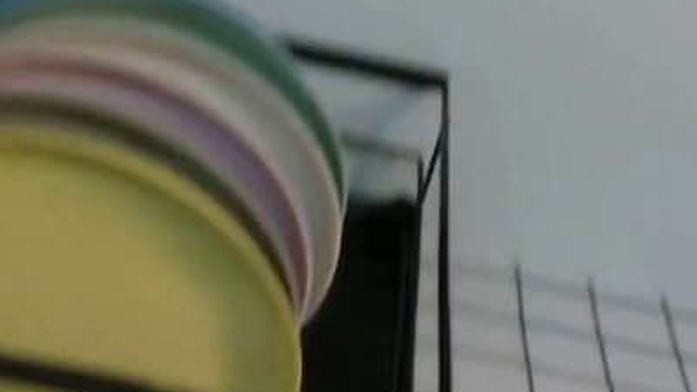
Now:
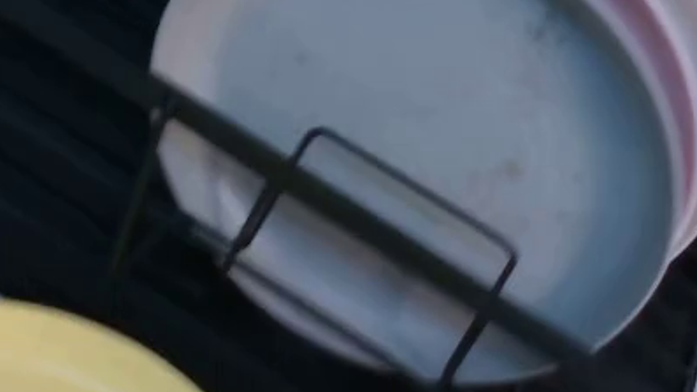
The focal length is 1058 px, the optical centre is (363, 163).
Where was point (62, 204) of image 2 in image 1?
out of view
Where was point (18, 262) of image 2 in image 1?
out of view
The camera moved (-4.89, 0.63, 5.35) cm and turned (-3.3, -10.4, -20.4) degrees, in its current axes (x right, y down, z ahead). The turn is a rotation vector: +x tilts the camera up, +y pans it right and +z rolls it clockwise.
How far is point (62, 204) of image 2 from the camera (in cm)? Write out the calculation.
Match in image 1: out of view, so can't triangulate
Depth ≈ 43.2 cm
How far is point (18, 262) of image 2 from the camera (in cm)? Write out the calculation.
Match in image 1: out of view, so can't triangulate
Depth ≈ 40.6 cm
